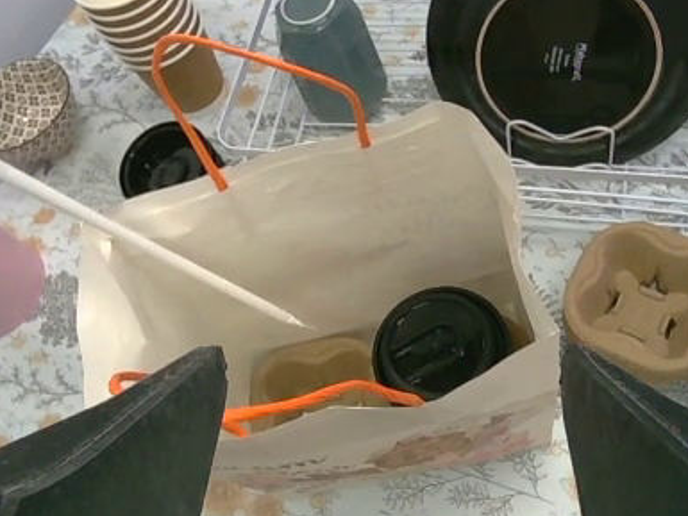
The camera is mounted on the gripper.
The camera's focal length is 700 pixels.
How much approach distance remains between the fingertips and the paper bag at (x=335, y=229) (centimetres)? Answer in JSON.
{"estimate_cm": 20}
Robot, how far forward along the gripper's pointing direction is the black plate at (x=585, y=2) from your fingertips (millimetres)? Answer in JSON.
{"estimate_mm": 377}
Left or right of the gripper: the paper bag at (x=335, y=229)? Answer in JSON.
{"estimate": "left"}
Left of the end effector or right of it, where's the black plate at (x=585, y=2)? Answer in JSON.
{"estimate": "right"}
